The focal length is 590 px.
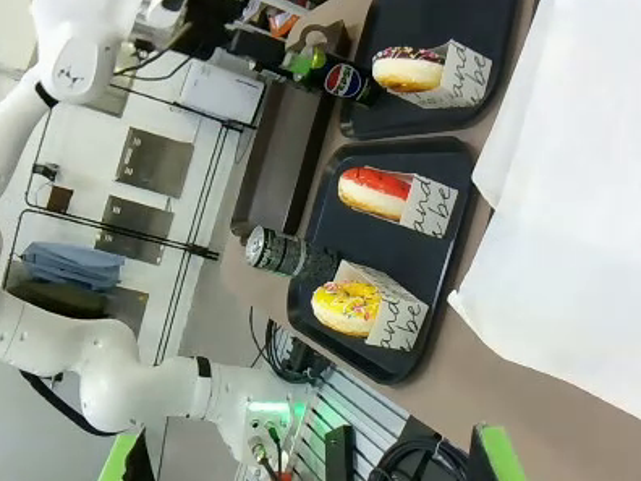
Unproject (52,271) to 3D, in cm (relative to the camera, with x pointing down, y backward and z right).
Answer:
(20.6, -395.6, -194.8)

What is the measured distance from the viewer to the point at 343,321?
57.0 centimetres

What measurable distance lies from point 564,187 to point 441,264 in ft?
0.555

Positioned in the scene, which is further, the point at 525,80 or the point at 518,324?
the point at 525,80

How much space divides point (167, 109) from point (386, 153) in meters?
3.952

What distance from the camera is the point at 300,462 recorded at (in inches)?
39.31

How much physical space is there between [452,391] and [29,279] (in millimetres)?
4114

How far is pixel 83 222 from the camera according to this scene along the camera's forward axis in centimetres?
418.4

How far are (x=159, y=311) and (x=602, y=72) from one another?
169.89 inches

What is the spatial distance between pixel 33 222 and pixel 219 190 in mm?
1472

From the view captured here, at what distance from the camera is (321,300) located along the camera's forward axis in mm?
596

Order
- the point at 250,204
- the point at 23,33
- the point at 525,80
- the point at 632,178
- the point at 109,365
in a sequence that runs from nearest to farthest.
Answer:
1. the point at 632,178
2. the point at 525,80
3. the point at 109,365
4. the point at 250,204
5. the point at 23,33

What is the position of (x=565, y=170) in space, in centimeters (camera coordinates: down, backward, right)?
(-5.8, -44.0, 19.6)

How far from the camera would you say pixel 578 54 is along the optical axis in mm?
442

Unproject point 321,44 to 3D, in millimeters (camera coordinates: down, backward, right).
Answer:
(-353, -1015, 4)

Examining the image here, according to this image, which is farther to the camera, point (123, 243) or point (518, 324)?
point (123, 243)

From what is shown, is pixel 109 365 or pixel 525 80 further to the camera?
pixel 109 365

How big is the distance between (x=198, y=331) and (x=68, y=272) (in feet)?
3.476

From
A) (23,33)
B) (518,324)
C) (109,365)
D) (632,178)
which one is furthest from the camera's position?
(23,33)

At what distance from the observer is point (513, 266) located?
45.8 cm

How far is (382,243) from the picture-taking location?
682 mm

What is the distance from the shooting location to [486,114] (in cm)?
57.1

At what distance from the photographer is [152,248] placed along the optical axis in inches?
172.01
